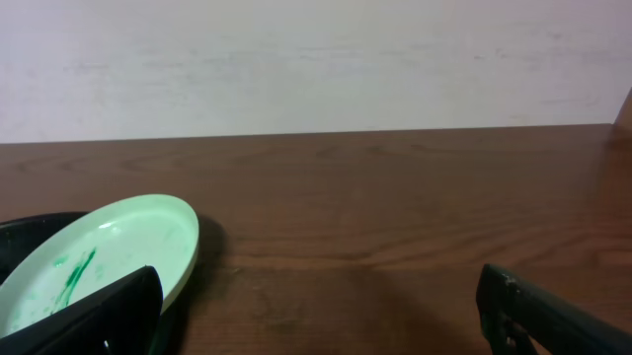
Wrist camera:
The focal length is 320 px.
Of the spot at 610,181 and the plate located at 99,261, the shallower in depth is the plate located at 99,261.
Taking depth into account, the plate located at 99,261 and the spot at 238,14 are 16.6 inches apart.
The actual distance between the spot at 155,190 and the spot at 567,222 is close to 21.7 inches.
